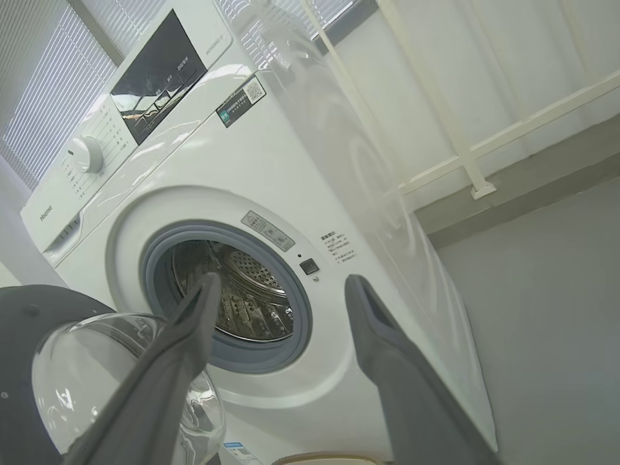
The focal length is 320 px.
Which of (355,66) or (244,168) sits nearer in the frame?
(244,168)

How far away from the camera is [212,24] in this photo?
1.180 ft

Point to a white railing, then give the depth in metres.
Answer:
[467,155], 1.227 metres

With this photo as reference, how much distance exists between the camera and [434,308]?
567 mm

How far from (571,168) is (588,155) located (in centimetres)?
7.4

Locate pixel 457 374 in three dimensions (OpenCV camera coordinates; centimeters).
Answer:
(23.2, 22.5, 51.1)

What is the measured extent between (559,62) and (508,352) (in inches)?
37.44

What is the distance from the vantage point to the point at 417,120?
1.277 metres

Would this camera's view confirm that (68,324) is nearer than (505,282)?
Yes

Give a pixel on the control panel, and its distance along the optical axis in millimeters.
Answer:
(163, 71), 394 millimeters

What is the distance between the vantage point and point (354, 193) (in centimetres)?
46.7

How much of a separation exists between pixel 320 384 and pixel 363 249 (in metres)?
0.304

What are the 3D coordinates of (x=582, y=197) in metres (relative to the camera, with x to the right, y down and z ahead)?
(0.819, -0.104, 1.038)

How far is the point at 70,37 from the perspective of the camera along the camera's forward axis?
5.084 ft

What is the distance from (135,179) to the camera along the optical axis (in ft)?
1.531

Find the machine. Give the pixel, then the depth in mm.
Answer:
[260,194], 422 mm

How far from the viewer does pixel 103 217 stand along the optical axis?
517 millimetres

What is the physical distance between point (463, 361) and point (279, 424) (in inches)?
15.09

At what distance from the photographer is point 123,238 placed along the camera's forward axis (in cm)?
54.3

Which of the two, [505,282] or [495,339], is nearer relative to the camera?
[495,339]
